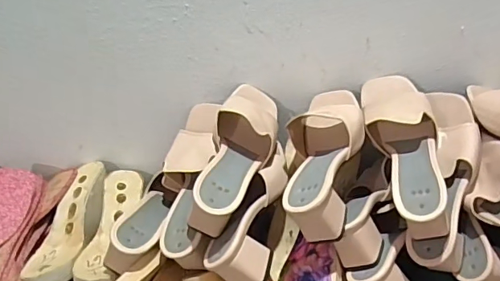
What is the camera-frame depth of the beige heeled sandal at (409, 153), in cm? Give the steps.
Opposite edges: (386, 76), (436, 237)
True size parallel to the image plane ≈ 21.7 cm
Apparent size = sqrt((436 - 386)^2 + (237 - 76)^2) = 169 px
Focal length ≈ 480 px
Distance = focal length * true size / apparent size = 480 * 21.7 / 169 = 61.6 cm
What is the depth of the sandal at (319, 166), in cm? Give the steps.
Opposite edges: (327, 91), (318, 241)
True size parallel to the image plane ≈ 19.2 cm
Apparent size = sqrt((327 - 318)^2 + (241 - 91)^2) = 150 px
Distance = focal length * true size / apparent size = 480 * 19.2 / 150 = 61.4 cm
